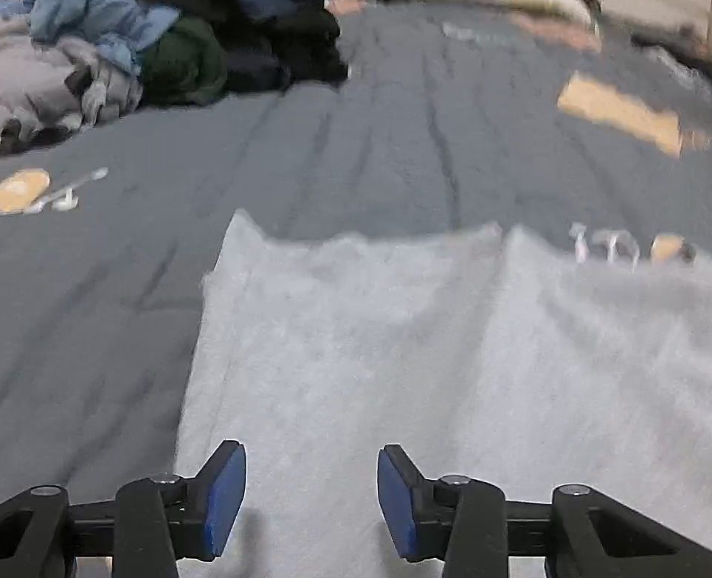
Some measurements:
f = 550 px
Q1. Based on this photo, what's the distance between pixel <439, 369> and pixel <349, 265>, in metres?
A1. 0.084m.

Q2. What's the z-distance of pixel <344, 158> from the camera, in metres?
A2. 0.467m.

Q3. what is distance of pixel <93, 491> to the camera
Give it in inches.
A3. 8.0in.

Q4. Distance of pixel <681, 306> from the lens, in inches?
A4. 13.1in.

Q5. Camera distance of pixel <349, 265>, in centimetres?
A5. 31.8cm.

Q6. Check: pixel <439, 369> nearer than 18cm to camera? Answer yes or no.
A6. No.

